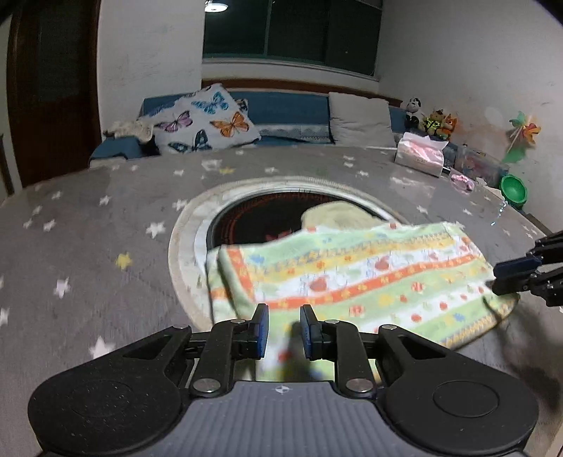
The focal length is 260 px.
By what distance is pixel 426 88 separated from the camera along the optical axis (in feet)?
6.583

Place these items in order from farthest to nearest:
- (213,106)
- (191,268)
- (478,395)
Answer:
(213,106)
(191,268)
(478,395)

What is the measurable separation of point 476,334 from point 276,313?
0.183 metres

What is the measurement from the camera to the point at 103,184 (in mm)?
371

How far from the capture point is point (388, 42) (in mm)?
2220

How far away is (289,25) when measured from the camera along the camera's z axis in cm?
201.8

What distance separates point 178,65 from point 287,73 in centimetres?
117.0

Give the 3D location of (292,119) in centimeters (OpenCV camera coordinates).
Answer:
(6.8, -97.4, 183.4)

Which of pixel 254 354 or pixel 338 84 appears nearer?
pixel 254 354

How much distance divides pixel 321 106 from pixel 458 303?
2.030 m

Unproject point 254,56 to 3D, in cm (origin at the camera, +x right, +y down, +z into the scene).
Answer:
(-29.6, -193.3, 211.9)

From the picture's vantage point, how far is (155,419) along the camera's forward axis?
0.043m

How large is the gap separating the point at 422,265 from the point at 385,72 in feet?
10.717

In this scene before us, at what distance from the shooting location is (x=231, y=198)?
35.4 centimetres

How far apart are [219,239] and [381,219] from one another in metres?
0.217

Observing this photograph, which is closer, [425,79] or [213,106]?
[213,106]

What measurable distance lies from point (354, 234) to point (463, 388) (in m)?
0.231

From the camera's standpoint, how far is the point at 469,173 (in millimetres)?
1609

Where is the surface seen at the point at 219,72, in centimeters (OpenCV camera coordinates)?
(-58.8, -158.7, 194.8)

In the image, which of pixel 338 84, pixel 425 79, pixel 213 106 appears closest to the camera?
pixel 213 106

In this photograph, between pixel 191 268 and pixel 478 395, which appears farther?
pixel 191 268

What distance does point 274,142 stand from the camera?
1.690m

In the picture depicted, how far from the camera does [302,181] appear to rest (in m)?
0.420
